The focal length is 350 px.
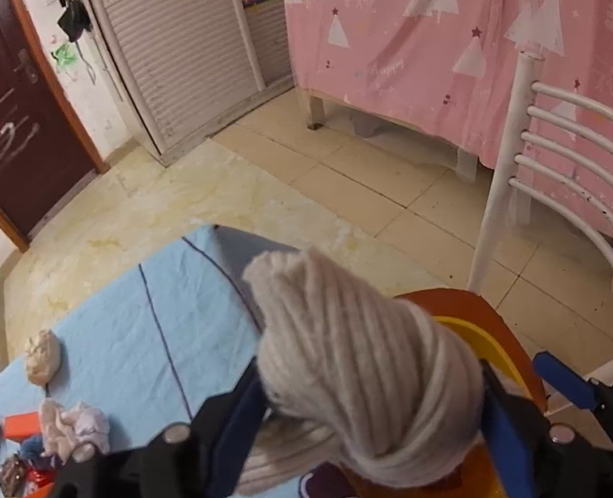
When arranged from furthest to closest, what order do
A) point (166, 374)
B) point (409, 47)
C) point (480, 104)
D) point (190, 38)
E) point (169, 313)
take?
point (190, 38)
point (409, 47)
point (480, 104)
point (169, 313)
point (166, 374)

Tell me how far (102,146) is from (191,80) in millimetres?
910

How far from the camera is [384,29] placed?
3.550 feet

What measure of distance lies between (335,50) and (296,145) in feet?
1.846

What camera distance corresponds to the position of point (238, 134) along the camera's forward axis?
1.957 metres

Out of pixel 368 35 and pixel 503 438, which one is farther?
pixel 368 35

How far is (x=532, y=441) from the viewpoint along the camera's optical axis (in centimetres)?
5.8

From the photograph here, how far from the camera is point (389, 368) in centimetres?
7.2

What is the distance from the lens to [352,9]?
1116 mm

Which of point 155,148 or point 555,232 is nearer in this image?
point 555,232

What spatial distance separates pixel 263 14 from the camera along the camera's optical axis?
5.928ft

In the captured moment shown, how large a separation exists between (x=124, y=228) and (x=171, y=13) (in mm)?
1158

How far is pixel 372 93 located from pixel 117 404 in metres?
1.375

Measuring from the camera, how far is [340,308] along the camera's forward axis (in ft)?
0.248

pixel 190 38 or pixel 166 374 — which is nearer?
pixel 166 374

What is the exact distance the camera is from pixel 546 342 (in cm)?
86.1

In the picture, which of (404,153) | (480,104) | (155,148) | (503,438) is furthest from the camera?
(155,148)

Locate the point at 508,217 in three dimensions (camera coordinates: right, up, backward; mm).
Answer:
(713, 127, -1098)

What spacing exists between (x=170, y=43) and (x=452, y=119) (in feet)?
4.872

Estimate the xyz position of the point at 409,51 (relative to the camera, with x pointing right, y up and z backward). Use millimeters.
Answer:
(332, 717, -1070)

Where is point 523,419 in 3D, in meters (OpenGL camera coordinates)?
(0.054, -0.043, -0.068)

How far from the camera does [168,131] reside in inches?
72.32

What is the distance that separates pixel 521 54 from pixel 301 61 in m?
1.394
